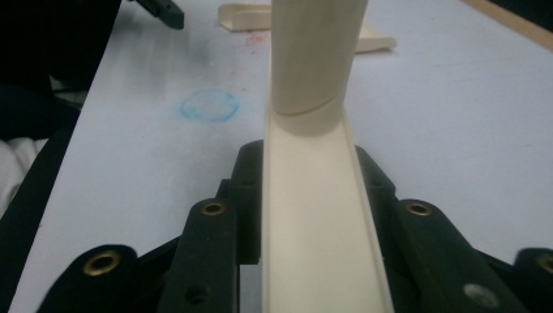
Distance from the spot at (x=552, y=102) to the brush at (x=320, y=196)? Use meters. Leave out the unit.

0.305

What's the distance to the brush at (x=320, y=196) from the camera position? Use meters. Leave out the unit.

0.080

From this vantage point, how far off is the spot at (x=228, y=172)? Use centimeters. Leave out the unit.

19.2

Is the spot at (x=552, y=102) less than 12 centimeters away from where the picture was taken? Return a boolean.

false

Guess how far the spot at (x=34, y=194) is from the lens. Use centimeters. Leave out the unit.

20.8

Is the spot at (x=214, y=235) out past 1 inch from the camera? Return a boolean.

true

